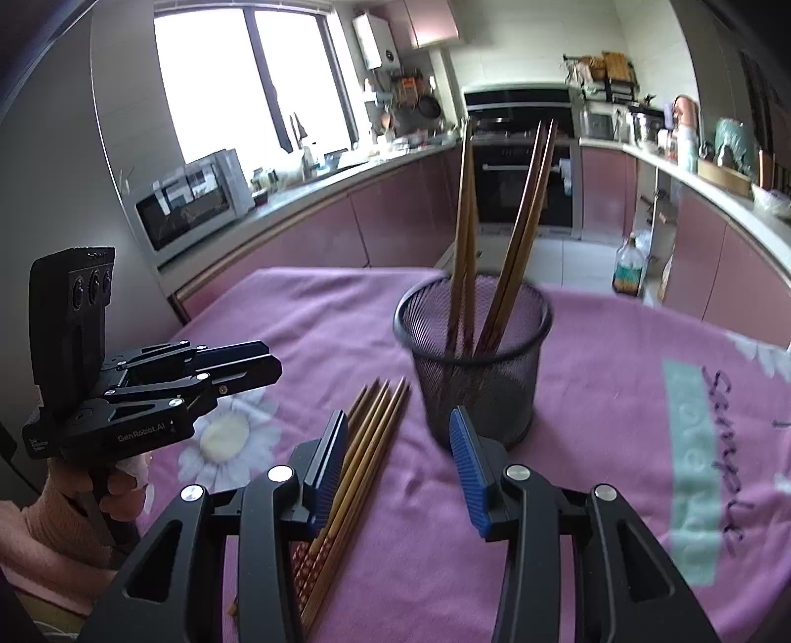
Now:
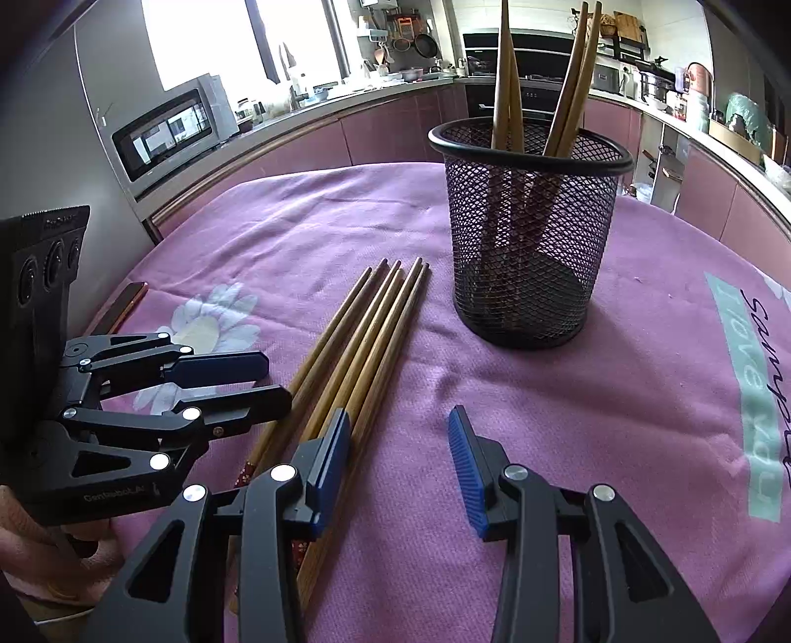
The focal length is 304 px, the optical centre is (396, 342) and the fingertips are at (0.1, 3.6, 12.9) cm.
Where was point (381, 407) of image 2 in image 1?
[365, 501]
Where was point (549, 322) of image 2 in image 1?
[498, 433]
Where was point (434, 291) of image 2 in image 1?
[412, 409]
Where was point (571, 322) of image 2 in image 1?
[515, 433]
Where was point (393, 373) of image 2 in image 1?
[376, 475]
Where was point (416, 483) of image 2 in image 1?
[387, 550]
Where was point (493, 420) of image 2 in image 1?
[443, 512]
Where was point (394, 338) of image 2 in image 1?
[379, 447]
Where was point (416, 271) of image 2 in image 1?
[399, 391]
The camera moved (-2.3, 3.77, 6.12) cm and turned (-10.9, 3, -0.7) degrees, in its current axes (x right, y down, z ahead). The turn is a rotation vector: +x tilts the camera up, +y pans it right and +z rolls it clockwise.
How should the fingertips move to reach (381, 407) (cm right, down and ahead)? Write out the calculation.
In image 1: (365, 501)
Lens distortion: too large to triangulate
Depth by eye ≈ 13.6 cm
Right of the camera = (x - centre x) · depth / focal length = (381 - 396) · 13.6 / 304 = -0.7 cm
Down from the camera = (y - centre y) · depth / focal length = (407 - 342) · 13.6 / 304 = 2.9 cm
From the fingertips = (right, down, depth) - fingertips = (-0.7, 2.9, 13.6) - (0.1, 3.6, 12.9) = (-0.8, -0.7, 0.7) cm
Is that point where the fingertips would close? maybe
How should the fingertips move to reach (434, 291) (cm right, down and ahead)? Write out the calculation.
In image 1: (412, 409)
Lens distortion: small
Corrected for the turn = (412, 409) rotated by (10.9, -3, 0.7) degrees = (395, 350)
Parallax in y = 350 - 291 = 59 px
Pixels from centre = 350 - 342 = 8 px
Depth = (focal length · move down - pixels from centre · move ahead) / parallax = (304 · 3.77 - 8 · 6.12) / 59 = (1146.08 - 48.96) / 59 = 1097.12 / 59 = 18.6 cm
Right of the camera = (x - centre x) · depth / focal length = (434 - 396) · 18.6 / 304 = 2.3 cm
Down from the camera = (y - centre y) · depth / focal length = (291 - 342) · 18.6 / 304 = -3.1 cm
From the fingertips = (right, down, depth) - fingertips = (2.3, -3.1, 18.6) - (0.1, 3.6, 12.9) = (2.2, -6.7, 5.7) cm
Is that point where the fingertips would close? no
